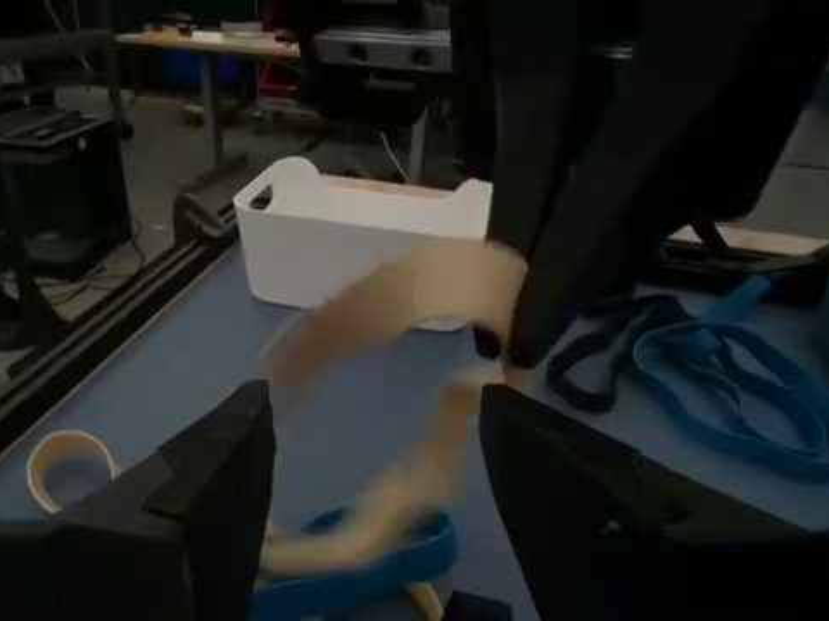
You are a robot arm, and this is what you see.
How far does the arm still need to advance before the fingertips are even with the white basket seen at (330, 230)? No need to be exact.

299 mm

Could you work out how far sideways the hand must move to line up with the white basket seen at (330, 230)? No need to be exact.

13 mm left

